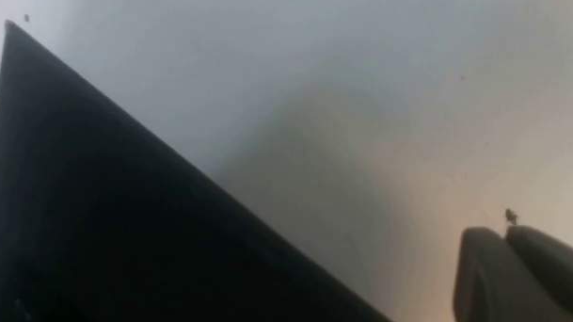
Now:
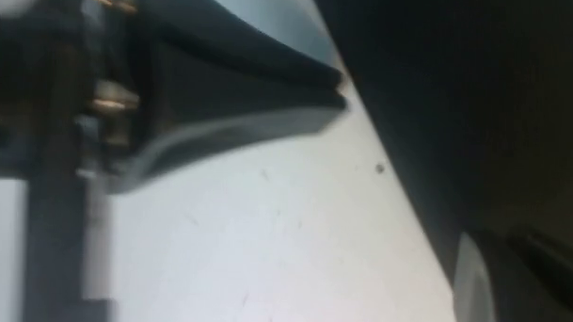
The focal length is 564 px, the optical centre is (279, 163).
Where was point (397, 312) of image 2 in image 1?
out of view
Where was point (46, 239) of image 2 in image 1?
out of view
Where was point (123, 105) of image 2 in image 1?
out of view
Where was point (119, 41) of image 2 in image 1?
out of view
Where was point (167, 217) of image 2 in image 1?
out of view
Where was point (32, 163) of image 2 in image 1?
out of view
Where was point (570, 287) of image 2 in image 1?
on the gripper
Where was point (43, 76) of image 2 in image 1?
out of view
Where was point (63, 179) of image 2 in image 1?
out of view
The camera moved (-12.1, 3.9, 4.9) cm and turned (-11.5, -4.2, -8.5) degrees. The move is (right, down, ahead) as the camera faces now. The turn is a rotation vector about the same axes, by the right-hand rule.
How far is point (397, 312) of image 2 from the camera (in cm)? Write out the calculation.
Same point in image 1: out of view, so can't triangulate
Depth ≈ 20.4 cm
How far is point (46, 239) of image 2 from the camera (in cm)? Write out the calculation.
Same point in image 1: out of view, so can't triangulate
Depth ≈ 12.3 cm
